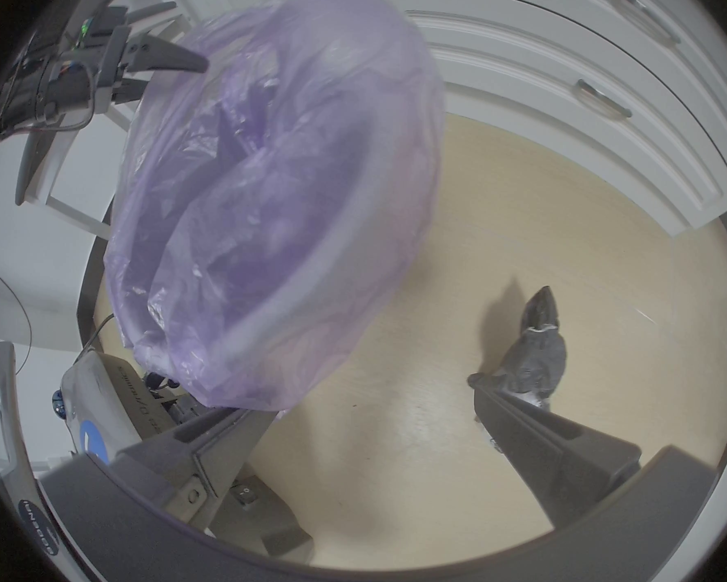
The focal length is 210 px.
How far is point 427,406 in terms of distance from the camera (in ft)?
0.878

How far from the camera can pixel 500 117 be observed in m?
0.292

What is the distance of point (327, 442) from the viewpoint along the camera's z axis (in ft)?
0.927

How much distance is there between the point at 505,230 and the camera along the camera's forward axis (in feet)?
0.947

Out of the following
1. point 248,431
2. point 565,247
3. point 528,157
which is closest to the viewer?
point 248,431

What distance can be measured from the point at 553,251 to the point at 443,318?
22.1 cm

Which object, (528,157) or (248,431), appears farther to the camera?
(528,157)

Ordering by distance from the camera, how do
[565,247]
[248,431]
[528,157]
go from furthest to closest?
[528,157] → [565,247] → [248,431]

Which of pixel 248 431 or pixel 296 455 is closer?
pixel 248 431

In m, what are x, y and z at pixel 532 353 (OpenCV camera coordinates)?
(0.159, 0.060, 0.162)

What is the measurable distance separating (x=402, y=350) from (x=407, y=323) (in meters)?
0.039

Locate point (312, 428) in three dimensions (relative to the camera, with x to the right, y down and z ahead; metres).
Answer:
(-0.080, 0.211, 0.291)

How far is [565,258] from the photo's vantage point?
0.259 meters

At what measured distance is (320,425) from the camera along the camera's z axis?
0.290m

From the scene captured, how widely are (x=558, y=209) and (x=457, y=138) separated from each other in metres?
0.234

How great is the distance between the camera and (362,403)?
285mm

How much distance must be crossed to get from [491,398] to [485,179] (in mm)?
372

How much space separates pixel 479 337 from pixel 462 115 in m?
0.444

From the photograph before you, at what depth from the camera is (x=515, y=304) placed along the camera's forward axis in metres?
0.267

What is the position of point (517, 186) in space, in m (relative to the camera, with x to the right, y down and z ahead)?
(0.270, -0.183, 0.296)

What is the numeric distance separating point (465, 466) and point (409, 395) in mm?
146

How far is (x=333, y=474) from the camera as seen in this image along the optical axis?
0.270 metres

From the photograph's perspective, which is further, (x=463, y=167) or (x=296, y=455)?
(x=463, y=167)
